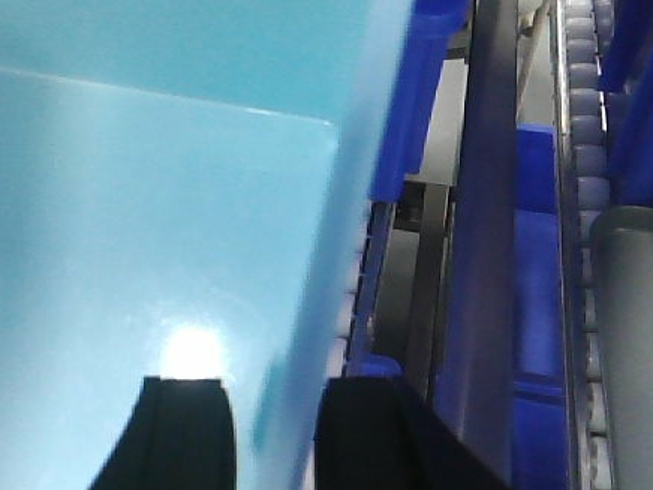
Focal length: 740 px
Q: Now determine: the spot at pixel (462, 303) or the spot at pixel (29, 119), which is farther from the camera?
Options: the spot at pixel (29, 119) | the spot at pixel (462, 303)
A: the spot at pixel (462, 303)
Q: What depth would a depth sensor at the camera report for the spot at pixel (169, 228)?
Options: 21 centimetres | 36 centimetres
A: 21 centimetres
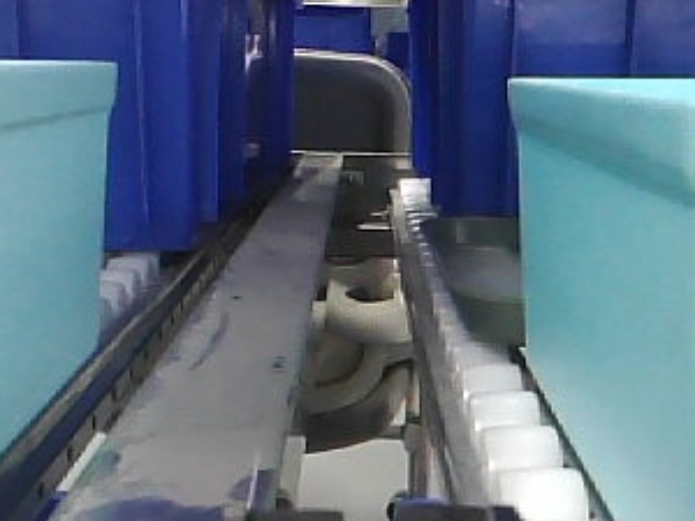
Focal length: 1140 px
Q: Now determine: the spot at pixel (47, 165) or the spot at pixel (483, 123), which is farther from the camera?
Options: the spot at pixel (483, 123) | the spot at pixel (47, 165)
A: the spot at pixel (483, 123)
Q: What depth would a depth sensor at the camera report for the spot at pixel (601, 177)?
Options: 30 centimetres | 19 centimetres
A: 30 centimetres
